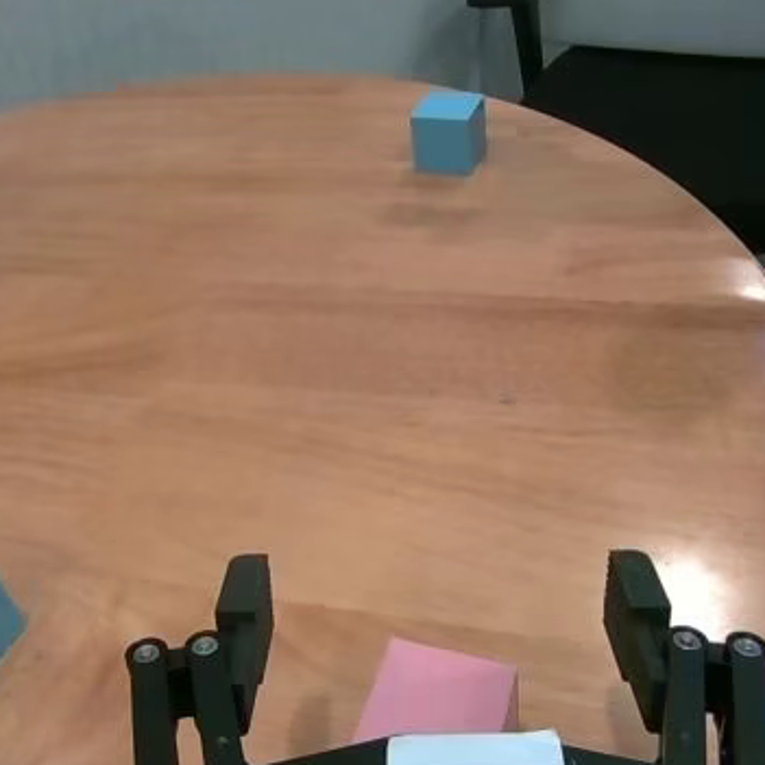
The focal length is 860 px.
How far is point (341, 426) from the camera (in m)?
0.299
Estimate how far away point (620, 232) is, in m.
0.374
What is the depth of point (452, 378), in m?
0.311
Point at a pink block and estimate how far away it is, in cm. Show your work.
Location: (430, 689)
Endpoints: (372, 691), (515, 679)
Size in the image = √((515 − 372)² + (691 − 679)²) = 144 px
Real size ≈ 3.2 cm
Distance from the camera = focal length × real size ÷ size in the image = 860 × 3.2 ÷ 144 = 19.1 cm
